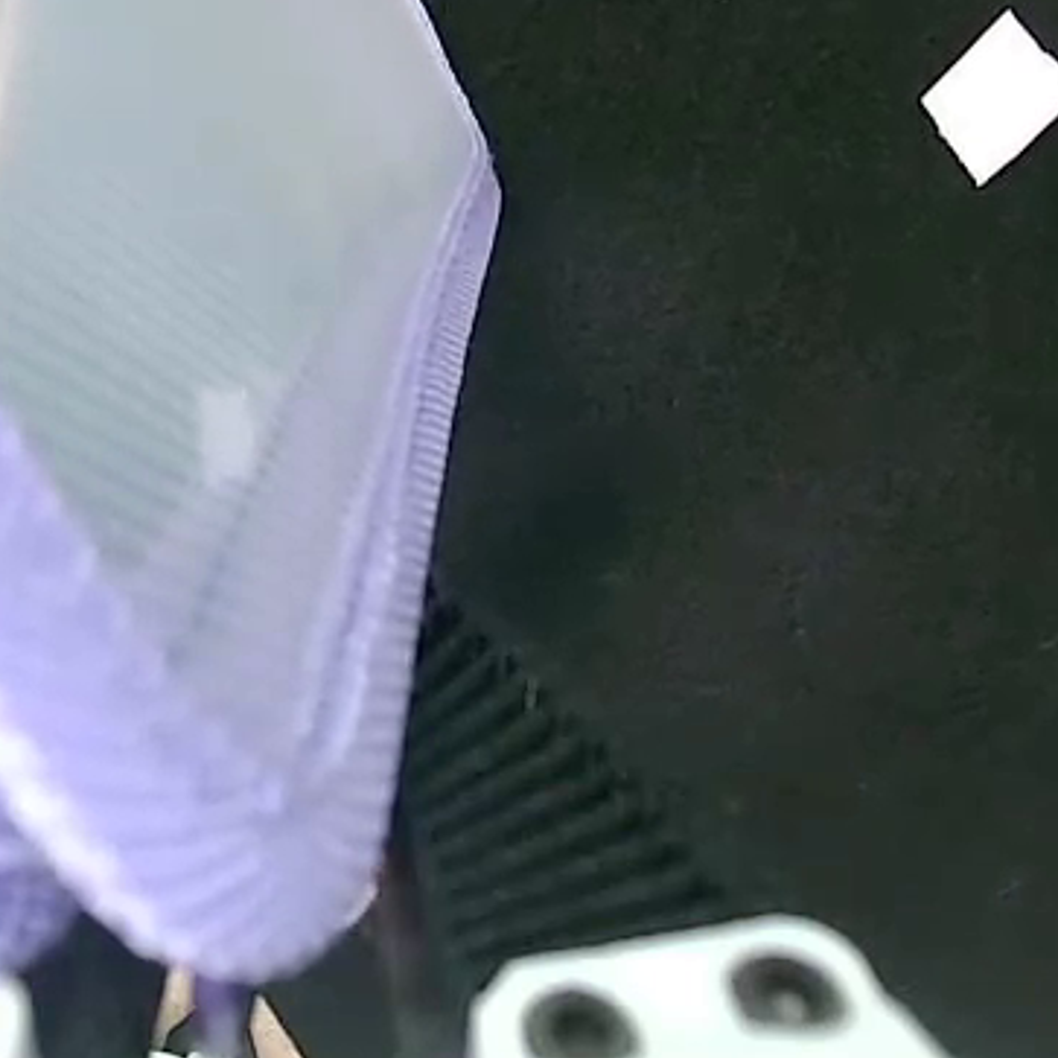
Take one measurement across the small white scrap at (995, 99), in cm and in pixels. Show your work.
True size ≈ 2.2 cm
Opposite edges: (957, 61), (1036, 140)
Size in the image = √((1036 - 957)² + (140 - 61)²) = 112 px
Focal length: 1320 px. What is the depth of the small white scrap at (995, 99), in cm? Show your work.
Distance = focal length × true size / size in the image = 1320 × 2.2 / 112 = 25.9 cm
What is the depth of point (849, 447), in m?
0.27
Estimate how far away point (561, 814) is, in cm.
8.7
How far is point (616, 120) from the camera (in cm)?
25.1
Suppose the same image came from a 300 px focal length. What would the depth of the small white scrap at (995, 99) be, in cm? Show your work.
Distance = focal length × true size / size in the image = 300 × 2.2 / 112 = 5.9 cm
